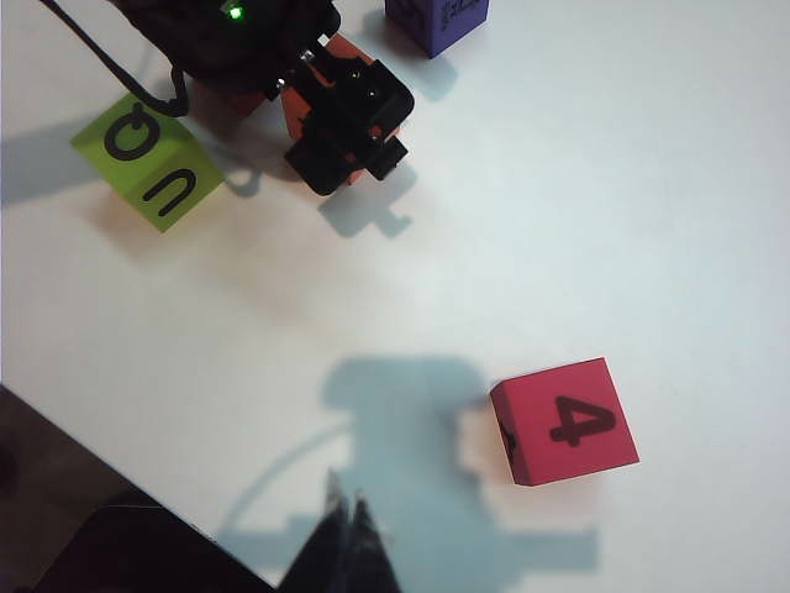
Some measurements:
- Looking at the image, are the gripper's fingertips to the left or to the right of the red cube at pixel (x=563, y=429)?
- left
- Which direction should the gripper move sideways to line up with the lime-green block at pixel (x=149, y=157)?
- left
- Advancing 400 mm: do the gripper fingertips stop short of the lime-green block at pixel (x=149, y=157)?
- no
